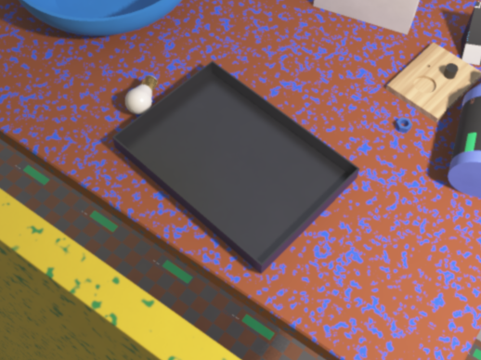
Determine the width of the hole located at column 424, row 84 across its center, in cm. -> 2.8 cm
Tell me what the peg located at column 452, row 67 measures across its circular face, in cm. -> 1.5 cm
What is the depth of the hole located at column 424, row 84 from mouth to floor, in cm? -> 0.5 cm
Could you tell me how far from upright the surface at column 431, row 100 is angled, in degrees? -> 90 degrees
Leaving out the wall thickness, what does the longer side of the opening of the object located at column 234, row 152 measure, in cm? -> 22.6 cm
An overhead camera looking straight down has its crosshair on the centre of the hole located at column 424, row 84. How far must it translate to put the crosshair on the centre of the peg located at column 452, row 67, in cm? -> 3.7 cm
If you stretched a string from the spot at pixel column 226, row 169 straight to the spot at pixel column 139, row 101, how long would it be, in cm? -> 13.0 cm
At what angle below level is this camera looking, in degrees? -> 58 degrees
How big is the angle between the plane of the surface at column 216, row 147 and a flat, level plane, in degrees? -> 0 degrees
